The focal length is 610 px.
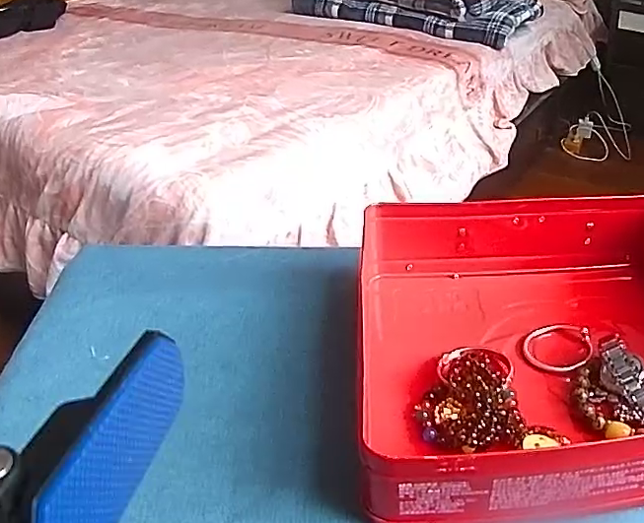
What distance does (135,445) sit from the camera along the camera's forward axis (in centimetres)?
9.9

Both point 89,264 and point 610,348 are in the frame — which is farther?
point 89,264

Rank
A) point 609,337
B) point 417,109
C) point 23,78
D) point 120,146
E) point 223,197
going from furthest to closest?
point 23,78 → point 417,109 → point 120,146 → point 223,197 → point 609,337

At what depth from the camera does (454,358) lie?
0.383m

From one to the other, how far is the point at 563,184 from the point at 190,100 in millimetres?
1136

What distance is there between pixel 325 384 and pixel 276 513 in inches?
3.97

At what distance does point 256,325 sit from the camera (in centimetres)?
43.5

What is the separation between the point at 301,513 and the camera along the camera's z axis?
12.01 inches

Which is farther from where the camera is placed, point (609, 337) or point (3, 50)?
point (3, 50)

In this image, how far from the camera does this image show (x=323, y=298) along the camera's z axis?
0.460m

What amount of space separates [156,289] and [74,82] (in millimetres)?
791

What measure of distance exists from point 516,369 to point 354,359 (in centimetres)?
10.6

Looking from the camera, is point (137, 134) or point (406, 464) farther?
point (137, 134)

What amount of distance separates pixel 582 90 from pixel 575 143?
0.224 m

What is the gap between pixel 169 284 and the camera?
0.482 m

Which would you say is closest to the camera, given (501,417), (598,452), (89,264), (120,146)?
(598,452)

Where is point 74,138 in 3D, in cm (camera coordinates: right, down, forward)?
(-38.0, -17.1, 85.3)

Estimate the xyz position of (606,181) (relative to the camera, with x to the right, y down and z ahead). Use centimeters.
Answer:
(83.0, -22.3, 163.2)

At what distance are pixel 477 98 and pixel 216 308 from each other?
968 millimetres

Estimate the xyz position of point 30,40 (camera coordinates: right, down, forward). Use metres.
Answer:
(-0.826, -0.560, 1.452)

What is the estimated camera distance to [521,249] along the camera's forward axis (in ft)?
1.470

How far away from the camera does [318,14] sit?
1.471 meters

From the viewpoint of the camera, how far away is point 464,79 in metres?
1.184
